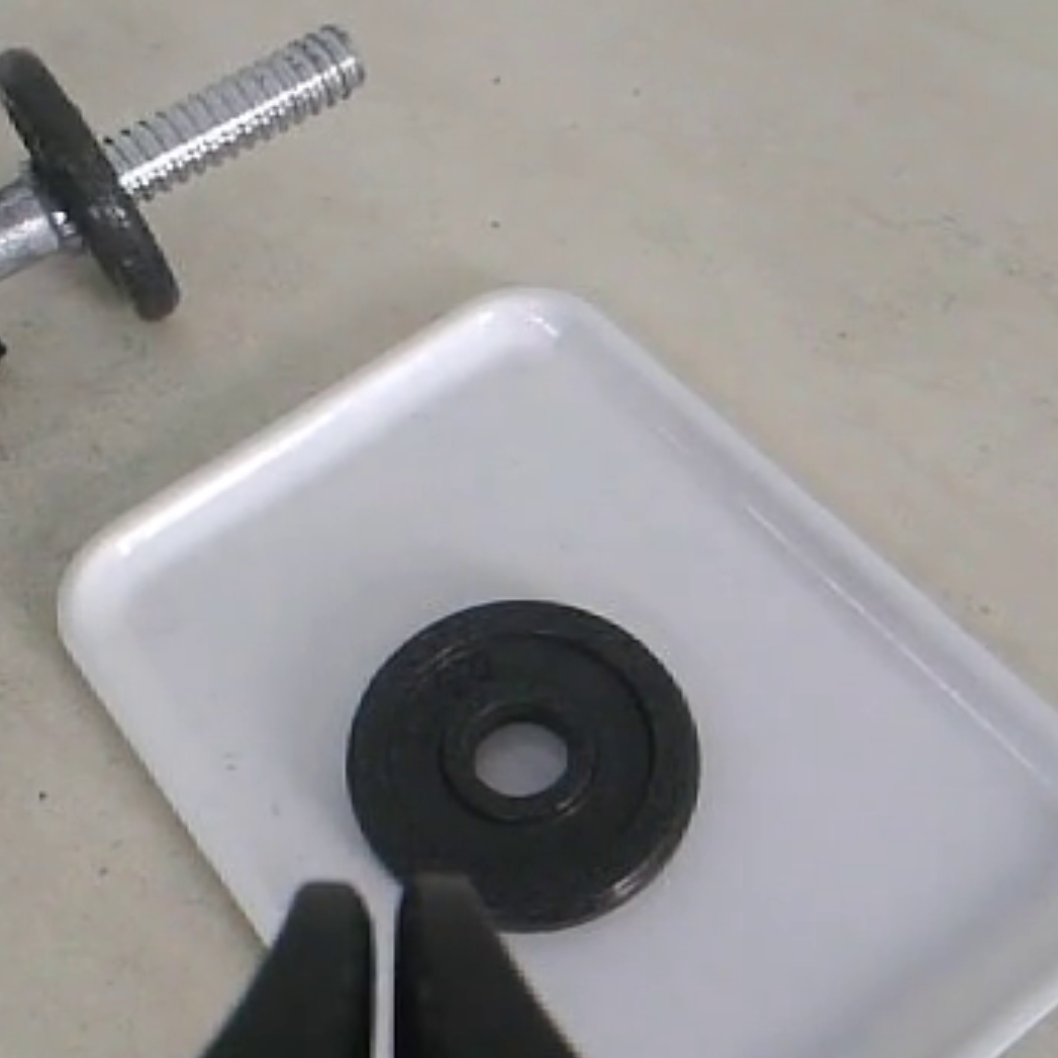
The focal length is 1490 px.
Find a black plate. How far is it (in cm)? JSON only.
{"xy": [416, 753], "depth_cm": 39.2}
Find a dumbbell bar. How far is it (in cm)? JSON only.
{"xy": [222, 104], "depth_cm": 44.8}
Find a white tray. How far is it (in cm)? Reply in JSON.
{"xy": [862, 826], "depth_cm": 38.2}
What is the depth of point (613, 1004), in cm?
36.4
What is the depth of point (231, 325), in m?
0.498
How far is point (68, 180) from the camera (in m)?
0.418
